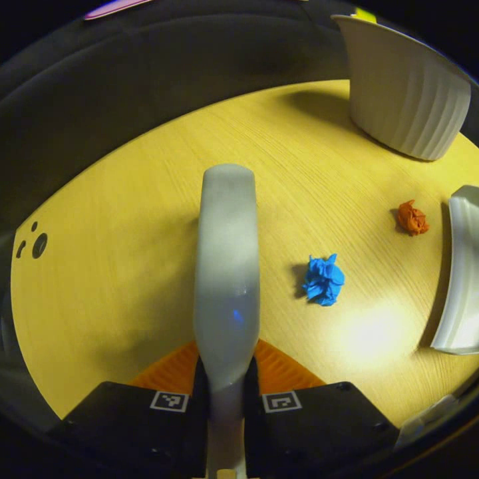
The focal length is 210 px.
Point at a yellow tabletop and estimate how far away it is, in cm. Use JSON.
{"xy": [117, 266], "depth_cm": 21.9}
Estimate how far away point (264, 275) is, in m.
0.183
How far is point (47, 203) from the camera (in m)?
0.312
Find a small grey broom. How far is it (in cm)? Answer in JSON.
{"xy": [227, 266], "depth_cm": 11.7}
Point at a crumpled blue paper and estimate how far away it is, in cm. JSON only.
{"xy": [323, 280], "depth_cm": 15.1}
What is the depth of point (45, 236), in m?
0.272
